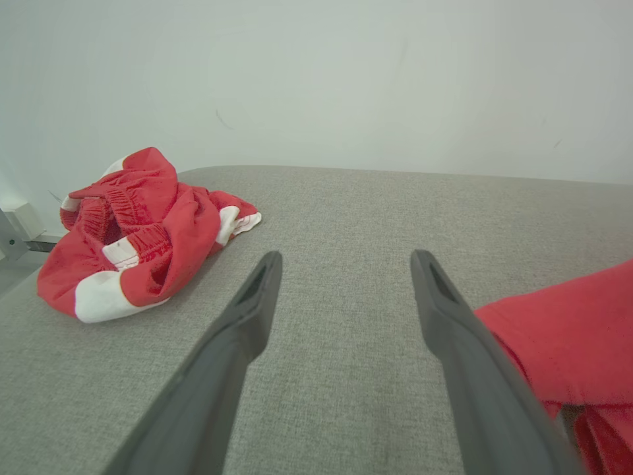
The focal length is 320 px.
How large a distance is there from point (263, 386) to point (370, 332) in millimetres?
69

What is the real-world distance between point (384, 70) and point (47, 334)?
1.717ft

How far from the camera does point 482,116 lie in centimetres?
50.4

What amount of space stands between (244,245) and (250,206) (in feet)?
0.198

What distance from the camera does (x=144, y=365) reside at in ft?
0.644

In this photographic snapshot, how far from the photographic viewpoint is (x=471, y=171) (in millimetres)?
551

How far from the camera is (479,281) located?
21.2 centimetres

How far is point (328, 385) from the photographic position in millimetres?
170

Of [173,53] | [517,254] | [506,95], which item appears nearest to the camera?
[517,254]

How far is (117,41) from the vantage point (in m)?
0.587

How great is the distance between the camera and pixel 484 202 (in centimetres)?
30.4

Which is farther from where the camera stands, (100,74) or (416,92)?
(100,74)

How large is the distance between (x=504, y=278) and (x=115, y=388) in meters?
0.254

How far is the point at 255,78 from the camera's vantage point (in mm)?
564

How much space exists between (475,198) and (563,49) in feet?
1.062

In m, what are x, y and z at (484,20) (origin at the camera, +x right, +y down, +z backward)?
(0.241, -0.310, -0.442)

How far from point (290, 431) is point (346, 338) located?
0.059 meters

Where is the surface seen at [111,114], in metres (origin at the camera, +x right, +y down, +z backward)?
(-0.398, -0.239, -0.661)

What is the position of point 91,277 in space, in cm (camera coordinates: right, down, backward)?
(-14.2, 2.6, -21.3)

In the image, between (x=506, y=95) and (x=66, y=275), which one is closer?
(x=66, y=275)

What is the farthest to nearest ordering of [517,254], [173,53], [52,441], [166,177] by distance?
[173,53] > [166,177] > [517,254] > [52,441]

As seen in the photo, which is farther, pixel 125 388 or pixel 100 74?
pixel 100 74

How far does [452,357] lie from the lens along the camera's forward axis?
72 millimetres
